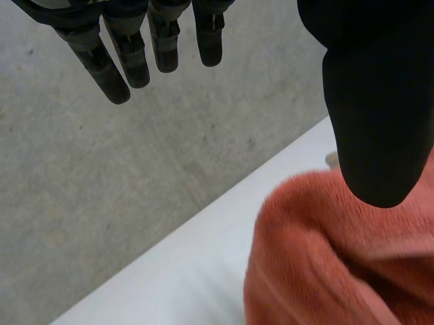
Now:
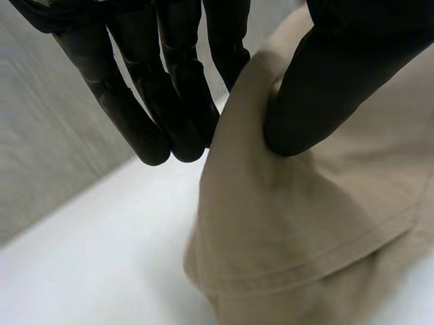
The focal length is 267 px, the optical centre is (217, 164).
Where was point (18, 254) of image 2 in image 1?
[139, 275]
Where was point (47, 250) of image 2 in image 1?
[167, 272]
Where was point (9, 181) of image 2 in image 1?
[130, 209]
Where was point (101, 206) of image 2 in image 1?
[209, 233]
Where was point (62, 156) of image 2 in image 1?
[170, 187]
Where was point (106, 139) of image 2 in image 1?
[206, 172]
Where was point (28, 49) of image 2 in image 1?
[150, 98]
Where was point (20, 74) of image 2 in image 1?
[144, 119]
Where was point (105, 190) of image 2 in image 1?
[208, 218]
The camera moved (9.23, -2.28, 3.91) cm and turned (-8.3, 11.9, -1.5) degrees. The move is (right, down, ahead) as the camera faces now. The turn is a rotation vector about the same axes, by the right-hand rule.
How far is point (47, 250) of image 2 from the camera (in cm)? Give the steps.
Match in image 1: (167, 272)
Lens distortion: small
Corrected for the turn = (167, 272) rotated by (8.3, -11.9, 1.5) degrees = (108, 232)
Disparity in x = 108 - 47 = 61 px
Pixels from centre = 108 - 217 = -109 px
Depth = (focal length · move right - pixels from centre · move ahead) / disparity = (267 · 9.23 - (-109) · 3.91) / 61 = (2464.41 - (-426.19)) / 61 = 2890.6 / 61 = 47.4 cm
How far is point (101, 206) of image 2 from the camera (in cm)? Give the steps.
Match in image 1: (209, 233)
Lens distortion: small
Corrected for the turn = (209, 233) rotated by (8.3, -11.9, 1.5) degrees = (152, 193)
Disparity in x = 152 - 101 = 51 px
Pixels from centre = 152 - 217 = -65 px
Depth = (focal length · move right - pixels from centre · move ahead) / disparity = (267 · 9.23 - (-65) · 3.91) / 51 = (2464.41 - (-254.15)) / 51 = 2718.56 / 51 = 53.3 cm
